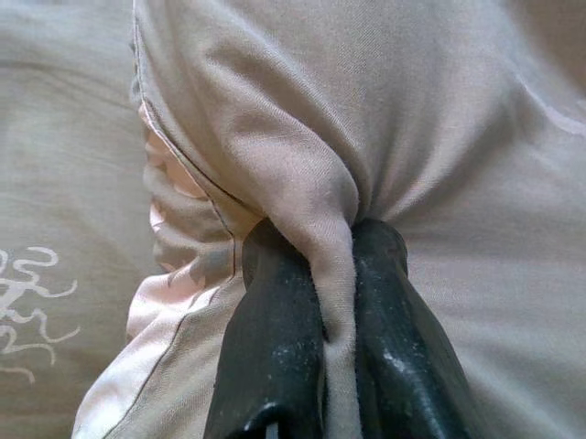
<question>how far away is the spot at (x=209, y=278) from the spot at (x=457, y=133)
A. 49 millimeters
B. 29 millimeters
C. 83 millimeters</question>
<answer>C. 83 millimeters</answer>
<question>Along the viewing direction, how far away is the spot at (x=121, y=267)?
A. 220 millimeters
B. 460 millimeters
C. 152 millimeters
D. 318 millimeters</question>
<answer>C. 152 millimeters</answer>
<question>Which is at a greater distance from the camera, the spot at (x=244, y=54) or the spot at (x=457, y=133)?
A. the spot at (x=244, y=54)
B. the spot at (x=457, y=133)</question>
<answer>B. the spot at (x=457, y=133)</answer>
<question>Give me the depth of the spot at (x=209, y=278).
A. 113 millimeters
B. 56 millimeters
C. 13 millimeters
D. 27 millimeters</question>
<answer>A. 113 millimeters</answer>
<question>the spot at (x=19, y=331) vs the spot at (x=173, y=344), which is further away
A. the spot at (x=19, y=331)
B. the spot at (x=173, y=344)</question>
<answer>A. the spot at (x=19, y=331)</answer>
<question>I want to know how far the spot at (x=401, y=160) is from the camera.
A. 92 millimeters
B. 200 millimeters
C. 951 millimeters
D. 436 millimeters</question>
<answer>A. 92 millimeters</answer>
